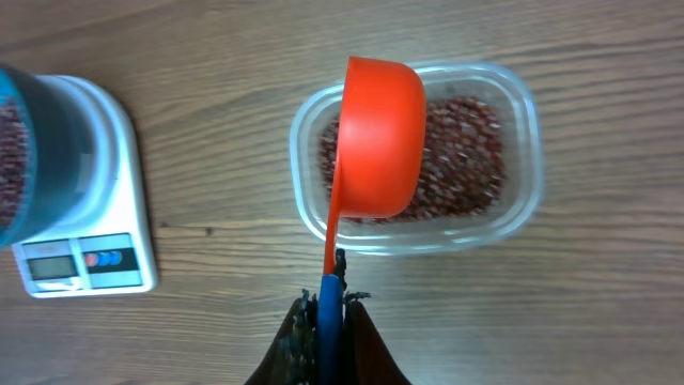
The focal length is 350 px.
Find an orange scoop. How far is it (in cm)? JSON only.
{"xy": [381, 138], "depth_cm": 11.3}
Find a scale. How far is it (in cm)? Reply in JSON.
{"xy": [87, 258], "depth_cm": 34.7}
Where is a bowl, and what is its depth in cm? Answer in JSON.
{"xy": [481, 79], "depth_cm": 21.8}
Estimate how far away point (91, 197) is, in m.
0.319
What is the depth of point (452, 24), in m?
0.282
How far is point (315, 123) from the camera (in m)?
0.251
